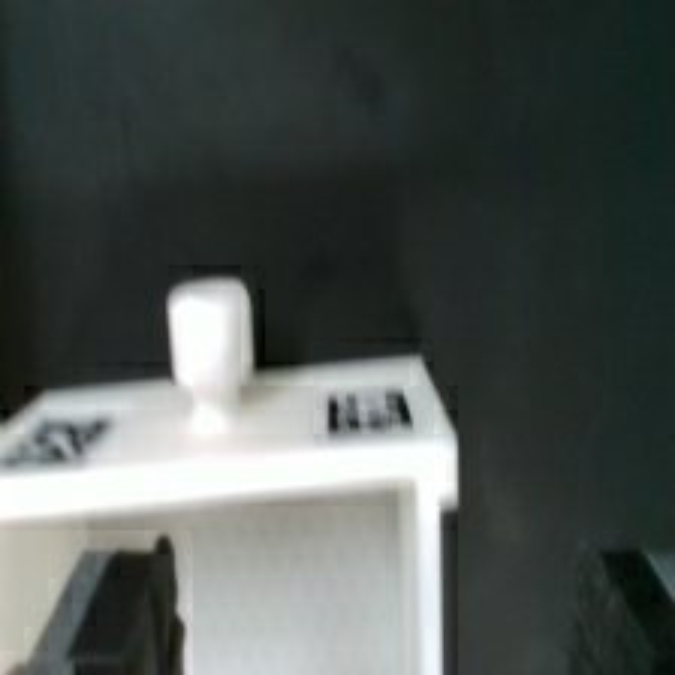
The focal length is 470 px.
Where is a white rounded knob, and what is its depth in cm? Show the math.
Position in the image: (209, 320)
Opposite edges: (173, 354), (251, 354)
Size in the image = 251 − 173 = 78 px
True size ≈ 1.7 cm
Distance = focal length × true size ÷ size in the image = 470 × 1.7 ÷ 78 = 10.2 cm
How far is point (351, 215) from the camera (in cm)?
13.7
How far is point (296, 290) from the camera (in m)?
0.139
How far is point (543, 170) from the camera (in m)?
0.136
